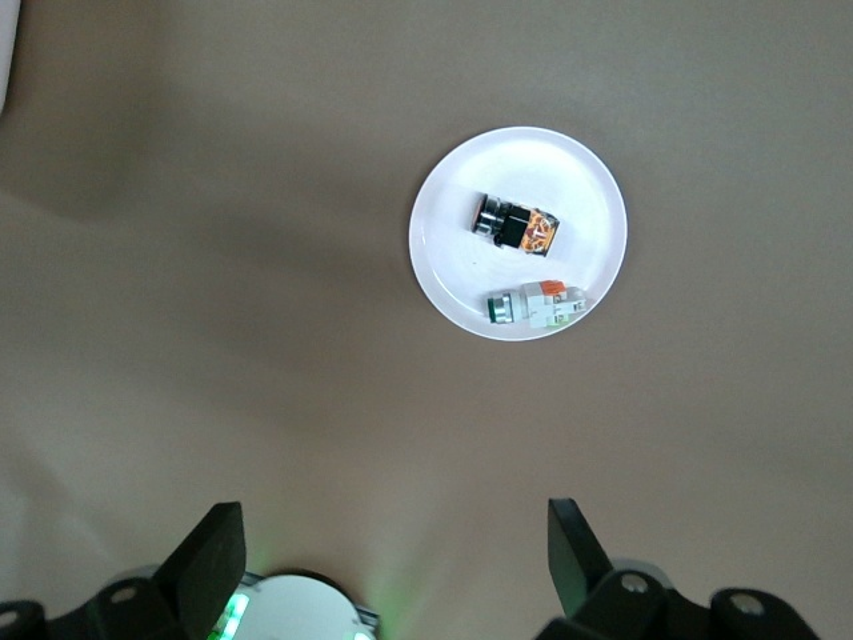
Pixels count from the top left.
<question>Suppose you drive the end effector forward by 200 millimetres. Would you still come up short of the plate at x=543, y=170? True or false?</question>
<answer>true</answer>
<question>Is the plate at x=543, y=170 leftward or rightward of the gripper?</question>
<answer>right</answer>
